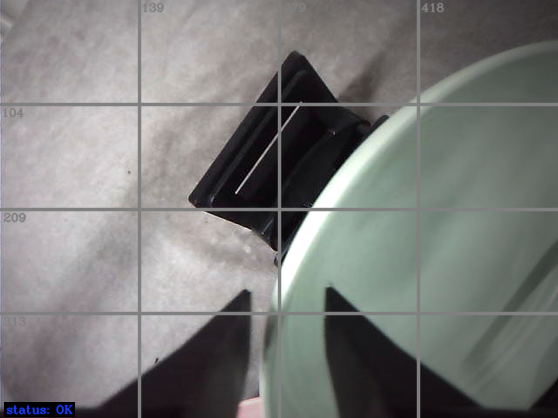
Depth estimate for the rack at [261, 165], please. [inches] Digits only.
10.1
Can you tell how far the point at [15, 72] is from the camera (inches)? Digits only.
20.1
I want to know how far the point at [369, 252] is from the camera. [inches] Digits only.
5.6
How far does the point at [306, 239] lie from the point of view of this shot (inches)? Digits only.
4.1
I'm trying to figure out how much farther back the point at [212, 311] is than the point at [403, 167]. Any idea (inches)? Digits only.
7.3
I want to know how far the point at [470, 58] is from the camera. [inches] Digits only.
10.8
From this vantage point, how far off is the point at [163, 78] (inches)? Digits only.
15.5
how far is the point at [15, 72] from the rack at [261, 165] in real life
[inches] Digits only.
17.5
